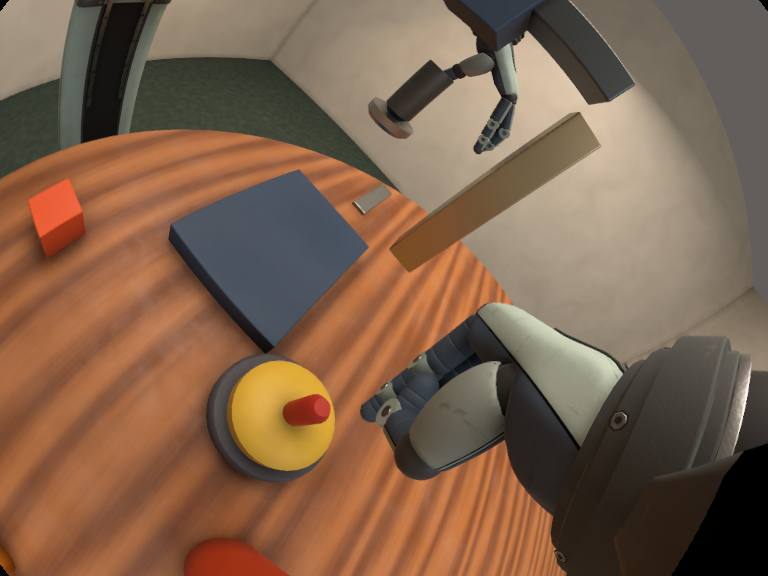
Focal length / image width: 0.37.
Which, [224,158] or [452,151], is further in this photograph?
[452,151]

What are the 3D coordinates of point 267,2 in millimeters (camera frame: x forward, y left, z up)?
(1318, 934, 2290)

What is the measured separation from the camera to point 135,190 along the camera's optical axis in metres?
0.22

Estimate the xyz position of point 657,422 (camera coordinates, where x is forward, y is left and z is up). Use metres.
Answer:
(0.025, -0.041, -0.020)

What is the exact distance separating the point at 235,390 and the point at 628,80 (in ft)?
1.16

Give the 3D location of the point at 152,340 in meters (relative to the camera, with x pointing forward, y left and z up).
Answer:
(0.186, 0.200, -0.045)

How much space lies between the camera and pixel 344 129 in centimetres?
228.0

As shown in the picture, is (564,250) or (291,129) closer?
(291,129)

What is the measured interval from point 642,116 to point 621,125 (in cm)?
23.1

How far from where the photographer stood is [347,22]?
168.0cm

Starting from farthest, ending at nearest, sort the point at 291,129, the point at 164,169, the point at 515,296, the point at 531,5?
the point at 515,296 → the point at 291,129 → the point at 164,169 → the point at 531,5

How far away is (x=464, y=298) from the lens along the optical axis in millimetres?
610

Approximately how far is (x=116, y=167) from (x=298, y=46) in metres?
2.78

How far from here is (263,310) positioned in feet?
0.83

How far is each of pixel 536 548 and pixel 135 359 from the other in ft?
2.62

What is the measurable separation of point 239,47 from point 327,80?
0.89 meters

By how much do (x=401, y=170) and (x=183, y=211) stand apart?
2296mm

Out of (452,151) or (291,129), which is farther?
(452,151)

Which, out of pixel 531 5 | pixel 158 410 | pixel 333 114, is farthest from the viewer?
pixel 333 114

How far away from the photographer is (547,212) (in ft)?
6.64

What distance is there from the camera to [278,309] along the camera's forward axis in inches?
10.49

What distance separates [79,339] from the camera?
13.4cm

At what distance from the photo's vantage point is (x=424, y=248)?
0.801ft
